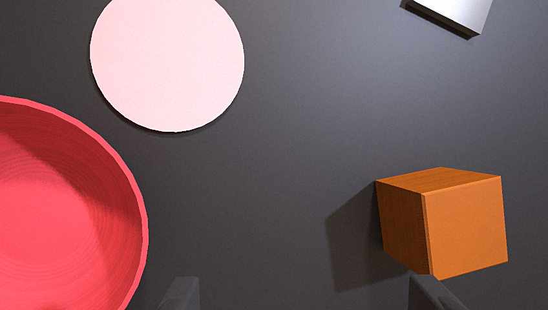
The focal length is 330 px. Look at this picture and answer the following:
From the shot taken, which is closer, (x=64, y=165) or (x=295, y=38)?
(x=64, y=165)

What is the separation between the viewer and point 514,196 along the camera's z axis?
0.283m

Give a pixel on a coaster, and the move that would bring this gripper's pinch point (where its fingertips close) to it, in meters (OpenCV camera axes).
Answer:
[167, 61], offset (-0.080, -0.111, 0.098)

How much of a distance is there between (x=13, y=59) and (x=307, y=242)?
0.227 metres

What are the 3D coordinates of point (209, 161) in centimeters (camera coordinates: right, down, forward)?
(-4.5, 0.5, 22.8)

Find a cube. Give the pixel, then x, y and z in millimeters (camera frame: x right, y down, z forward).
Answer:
[443,221], at (105, 41, 202)

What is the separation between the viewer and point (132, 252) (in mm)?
194

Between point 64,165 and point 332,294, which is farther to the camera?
point 332,294

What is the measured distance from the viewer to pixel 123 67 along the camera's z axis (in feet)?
0.685

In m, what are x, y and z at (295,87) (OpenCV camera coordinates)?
(0.015, -0.049, 0.237)

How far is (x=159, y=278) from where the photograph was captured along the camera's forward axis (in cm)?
22.7

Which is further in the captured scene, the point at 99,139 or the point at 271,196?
the point at 271,196

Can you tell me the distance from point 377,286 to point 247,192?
0.131m

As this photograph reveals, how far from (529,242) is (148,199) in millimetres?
321

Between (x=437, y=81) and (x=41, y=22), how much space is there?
0.916 feet

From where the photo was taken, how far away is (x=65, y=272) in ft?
0.687

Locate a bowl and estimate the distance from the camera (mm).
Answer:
(65, 214), 208 mm

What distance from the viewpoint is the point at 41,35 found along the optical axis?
20.2 centimetres

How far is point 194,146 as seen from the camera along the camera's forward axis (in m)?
0.225

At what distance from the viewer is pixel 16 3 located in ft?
0.650
